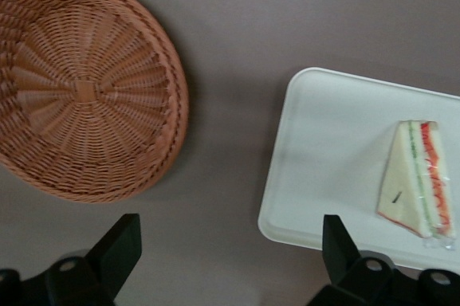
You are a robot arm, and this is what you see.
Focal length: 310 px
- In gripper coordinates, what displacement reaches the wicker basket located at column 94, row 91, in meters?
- Left 0.207 m, up 0.047 m, forward 0.265 m
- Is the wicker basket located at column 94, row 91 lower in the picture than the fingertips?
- No
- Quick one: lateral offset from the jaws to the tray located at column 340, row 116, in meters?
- Right 0.126 m
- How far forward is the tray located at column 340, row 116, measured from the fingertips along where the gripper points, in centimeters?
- 25.9 cm
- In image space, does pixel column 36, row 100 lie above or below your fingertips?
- Above
